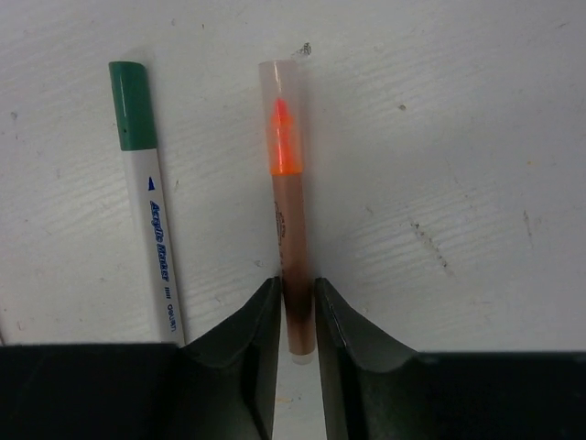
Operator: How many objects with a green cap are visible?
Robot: One object with a green cap is visible.
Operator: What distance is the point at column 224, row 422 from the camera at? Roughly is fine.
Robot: 5 centimeters
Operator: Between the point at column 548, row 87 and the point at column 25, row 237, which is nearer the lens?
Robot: the point at column 548, row 87
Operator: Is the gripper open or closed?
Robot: The gripper appears to be closed or nearly closed, as its two fingertips are very close together.
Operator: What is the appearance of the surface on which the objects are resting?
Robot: The objects rest on a flat, pale surface with scattered dark marks and scuffs.
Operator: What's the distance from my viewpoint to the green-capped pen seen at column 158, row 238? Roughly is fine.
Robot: 14 centimeters
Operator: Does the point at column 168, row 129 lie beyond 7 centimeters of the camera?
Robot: yes
